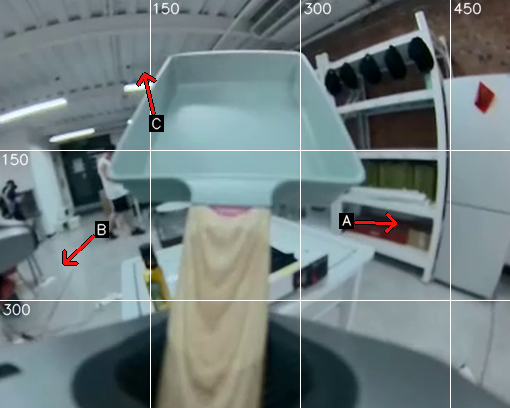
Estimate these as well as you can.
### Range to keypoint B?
7.8 feet.

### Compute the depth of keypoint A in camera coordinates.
6.7 feet.

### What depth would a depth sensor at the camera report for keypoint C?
10.5 feet.

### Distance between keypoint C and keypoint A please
14.8 feet.

